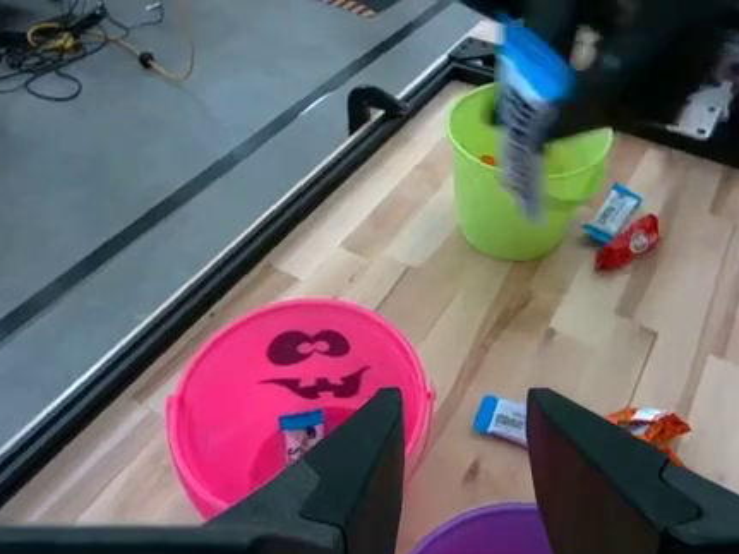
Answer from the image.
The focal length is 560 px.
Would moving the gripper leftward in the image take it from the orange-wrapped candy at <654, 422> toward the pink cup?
yes
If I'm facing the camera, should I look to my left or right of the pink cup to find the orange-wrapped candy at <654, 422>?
left
